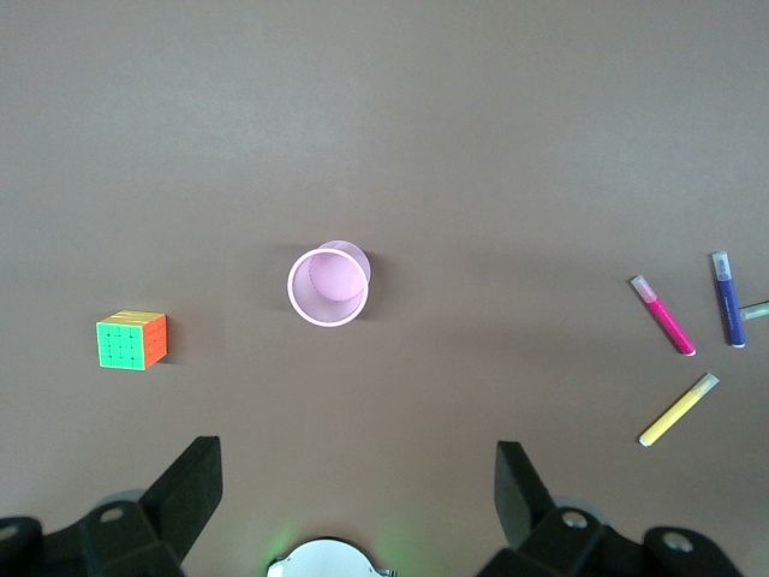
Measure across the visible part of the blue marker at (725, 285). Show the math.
True size ≈ 12.5 cm
Opposite edges: (719, 253), (738, 346)
Size in the image = √((738 - 719)² + (346 - 253)²) = 95 px
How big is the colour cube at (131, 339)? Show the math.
True size ≈ 8.1 cm
Opposite edges: (131, 310), (131, 369)
Size in the image = 369 - 310 = 59 px
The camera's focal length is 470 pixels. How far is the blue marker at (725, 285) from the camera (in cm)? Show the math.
Distance = focal length × true size / size in the image = 470 × 12.5 / 95 = 61.8 cm
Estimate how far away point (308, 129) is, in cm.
57.1
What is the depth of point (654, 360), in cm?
62.1
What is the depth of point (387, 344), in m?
0.630
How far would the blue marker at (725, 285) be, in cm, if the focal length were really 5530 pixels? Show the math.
Distance = focal length × true size / size in the image = 5530 × 12.5 / 95 = 727.6 cm
